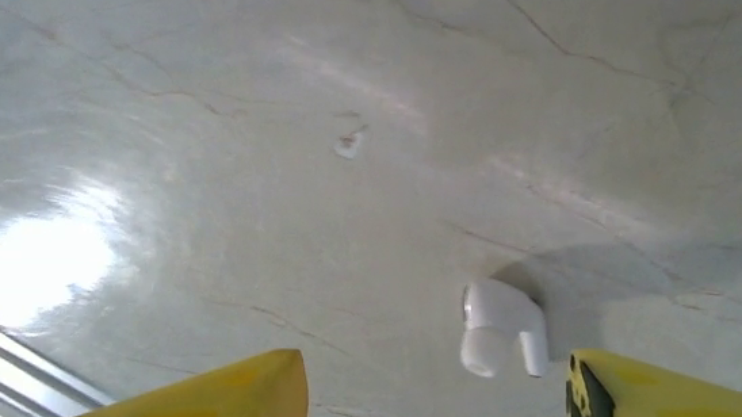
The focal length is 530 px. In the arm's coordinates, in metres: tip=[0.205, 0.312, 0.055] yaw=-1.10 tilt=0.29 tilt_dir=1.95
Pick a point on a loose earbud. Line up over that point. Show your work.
Loose earbud: pixel (504, 326)
Spot straight below the gripper: (484, 246)
Error right in the picture ≈ 0.007 m
Error up in the picture ≈ -0.016 m
Picture right, in the arm's axes = (cos(yaw), sin(yaw)) = (cos(-1.10), sin(-1.10)) = (0.454, -0.891)
Picture up, in the arm's axes = (-sin(yaw), cos(yaw)) = (0.891, 0.454)
Move = error right × picture right + error up × picture up = 0.007 × (0.454, -0.891) + (-0.016) × (0.891, 0.454) = (-0.011, -0.014) m
Goal = tip + move = (0.205, 0.312) + (-0.011, -0.014) = (0.194, 0.298) m
Distance to move = √((-0.011)² + (-0.014)²) = 0.018 m
Already lined up (within 0.02 m)? 0.018 < 0.02, so yes
